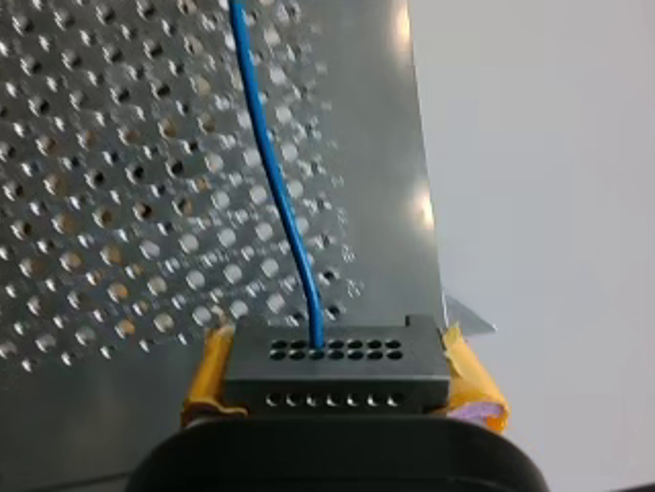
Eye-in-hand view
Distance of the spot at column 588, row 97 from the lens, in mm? Close to 377 millimeters.
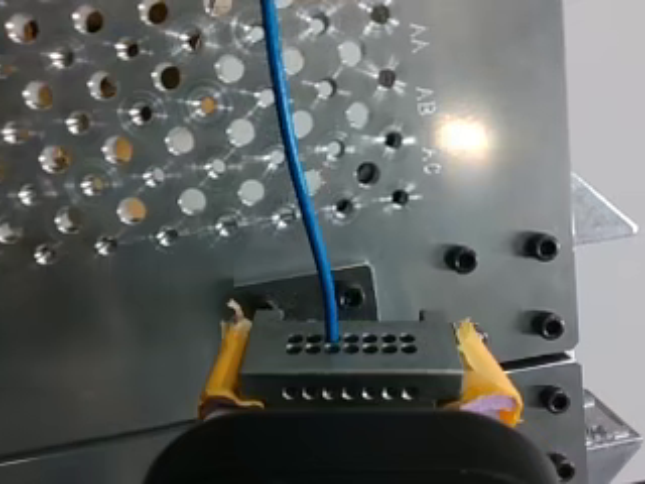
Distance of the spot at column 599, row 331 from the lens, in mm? Close to 267 millimeters.
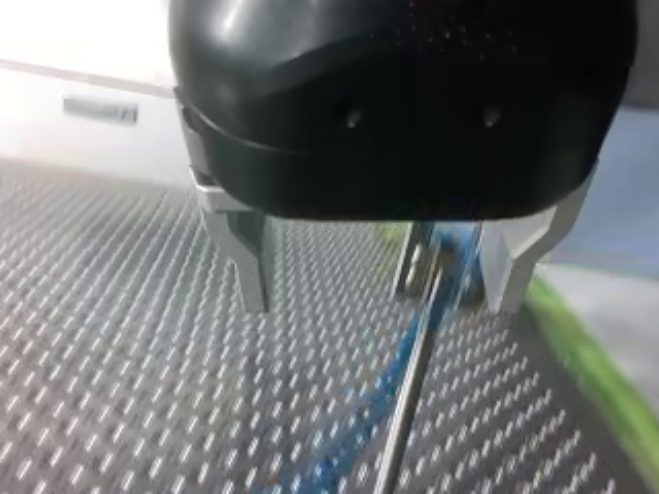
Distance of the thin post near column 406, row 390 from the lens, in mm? Close to 222 millimeters.
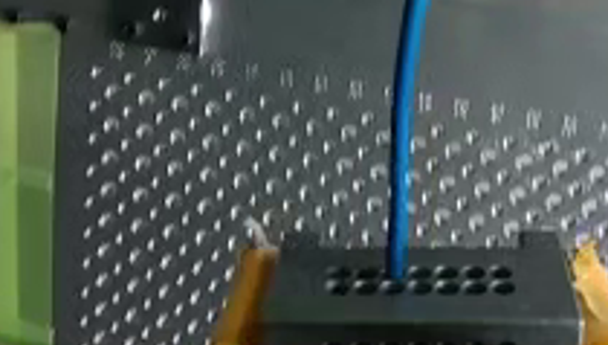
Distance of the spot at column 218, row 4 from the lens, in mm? Close to 489 millimeters.
